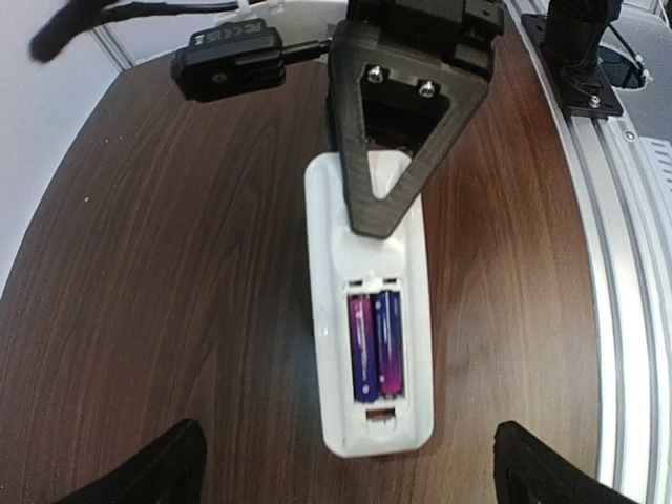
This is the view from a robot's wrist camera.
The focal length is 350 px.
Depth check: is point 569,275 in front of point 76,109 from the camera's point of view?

yes

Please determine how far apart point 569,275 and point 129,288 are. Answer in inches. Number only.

14.4

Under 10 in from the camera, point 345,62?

yes

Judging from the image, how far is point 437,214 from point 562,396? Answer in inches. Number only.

6.1

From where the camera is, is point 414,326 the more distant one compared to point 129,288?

no

